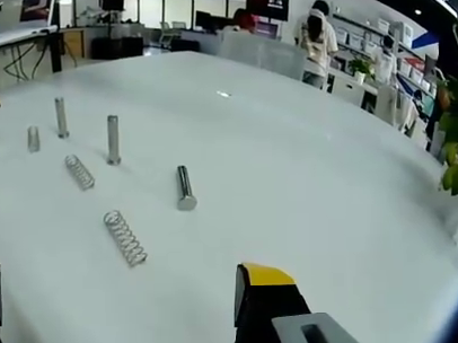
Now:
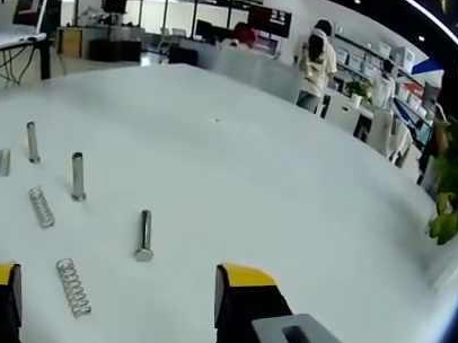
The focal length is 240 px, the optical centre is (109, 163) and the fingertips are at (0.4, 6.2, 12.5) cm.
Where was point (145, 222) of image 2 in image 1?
[182, 175]
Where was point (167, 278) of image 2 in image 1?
[211, 226]
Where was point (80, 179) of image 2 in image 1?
[115, 143]
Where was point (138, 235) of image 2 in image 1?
[178, 185]
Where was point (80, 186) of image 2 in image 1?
[115, 150]
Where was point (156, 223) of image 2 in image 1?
[192, 177]
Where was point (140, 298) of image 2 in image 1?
[191, 242]
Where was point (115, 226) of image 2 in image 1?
[154, 181]
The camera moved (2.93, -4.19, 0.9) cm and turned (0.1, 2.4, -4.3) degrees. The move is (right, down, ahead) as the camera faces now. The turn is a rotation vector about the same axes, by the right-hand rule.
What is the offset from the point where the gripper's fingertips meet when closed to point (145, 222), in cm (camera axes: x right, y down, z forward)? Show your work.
In image 1: (182, 175)
Lens distortion: small
With the camera's turn undone = (182, 175) rotated by (-0.1, -2.4, 4.3) degrees = (170, 180)
Parallax in y = 180 - 222 = -42 px
Pixels from centre = 180 - 163 = 17 px
Depth = (focal length * move down - pixels from centre * move ahead) / parallax = (240 * (-4.19) - 17 * 0.9) / (-42) = (-1005.6 - 15.3) / (-42) = -1020.9 / (-42) = 24.3 cm
Right of the camera: about 3.7 cm
Down from the camera: about 6.1 cm
Offset = (right, down, depth) - fingertips = (3.7, 6.1, 24.3) - (0.4, 6.2, 12.5) = (3.3, -0.1, 11.8) cm
Between the fingers? no
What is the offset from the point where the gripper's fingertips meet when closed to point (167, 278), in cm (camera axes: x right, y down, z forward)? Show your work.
In image 1: (211, 226)
Lens distortion: too large to triangulate
Depth by eye: about 19.5 cm
Right of the camera: about 5.2 cm
Down from the camera: about 10.4 cm
Offset = (right, down, depth) - fingertips = (5.2, 10.4, 19.5) - (0.4, 6.2, 12.5) = (4.8, 4.2, 7.0) cm
Between the fingers? no
